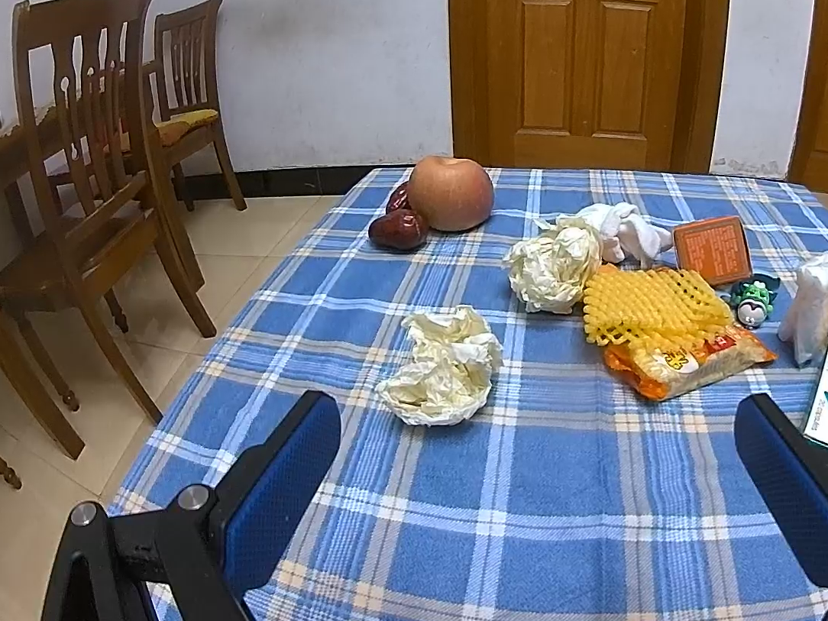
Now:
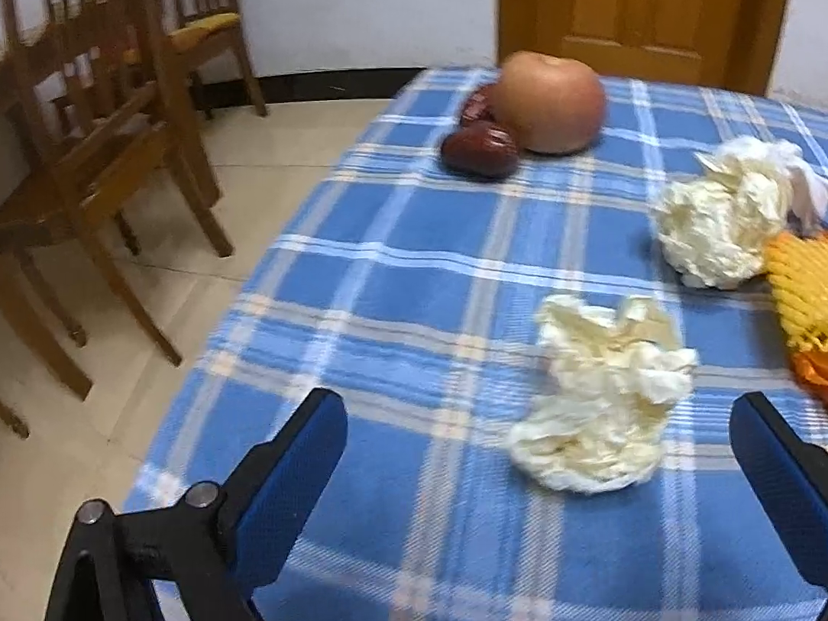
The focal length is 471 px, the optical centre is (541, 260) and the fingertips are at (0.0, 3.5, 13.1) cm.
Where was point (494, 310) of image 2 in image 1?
[395, 333]
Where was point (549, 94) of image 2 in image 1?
[443, 187]
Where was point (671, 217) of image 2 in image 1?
[515, 264]
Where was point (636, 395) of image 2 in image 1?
[453, 360]
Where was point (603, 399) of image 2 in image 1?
[431, 362]
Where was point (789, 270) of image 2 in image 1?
[593, 292]
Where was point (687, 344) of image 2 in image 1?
[525, 350]
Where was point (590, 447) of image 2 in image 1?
[431, 397]
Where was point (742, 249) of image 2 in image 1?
[561, 280]
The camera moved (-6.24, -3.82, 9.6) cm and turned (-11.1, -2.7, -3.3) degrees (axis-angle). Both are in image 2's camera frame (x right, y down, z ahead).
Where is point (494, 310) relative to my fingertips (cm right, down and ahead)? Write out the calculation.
In image 1: (395, 333)
Lens distortion: small
Corrected for the turn = (395, 333) rotated by (11.1, 2.7, 3.3) degrees = (419, 233)
Disparity in y = 233 - 310 = -77 px
Pixels from centre = 233 - 260 = -27 px
Depth = (focal length × move down - pixels from centre × move ahead) / disparity = (471 × (-3.82) - (-27) × 9.6) / (-77) = (-1799.22 - (-259.2)) / (-77) = -1540.02 / (-77) = 20.0 cm
Right of the camera = (x - centre x) × depth / focal length = (494 - 541) × 20.0 / 471 = -2.0 cm
Down from the camera = (y - centre y) × depth / focal length = (310 - 260) × 20.0 / 471 = 2.1 cm
Offset = (right, down, depth) - fingertips = (-2.0, 2.1, 20.0) - (0.0, 3.5, 13.1) = (-2.0, -1.4, 6.9) cm
Between the fingers? no
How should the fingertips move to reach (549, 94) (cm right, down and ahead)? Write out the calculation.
In image 1: (443, 187)
Lens distortion: small
Corrected for the turn = (443, 187) rotated by (11.1, 2.7, 3.3) degrees = (469, 85)
Disparity in x = 469 - 549 = -80 px
Pixels from centre = 469 - 541 = -72 px
Depth = (focal length × move right - pixels from centre × move ahead) / disparity = (471 × (-6.24) - (-72) × 9.6) / (-80) = (-2939.04 - (-691.2)) / (-80) = -2247.84 / (-80) = 28.1 cm
Right of the camera ≈ 0.5 cm
Down from the camera ≈ -10.4 cm
Offset = (right, down, depth) - fingertips = (0.5, -10.4, 28.1) - (0.0, 3.5, 13.1) = (0.5, -13.9, 15.0) cm
Between the fingers? no
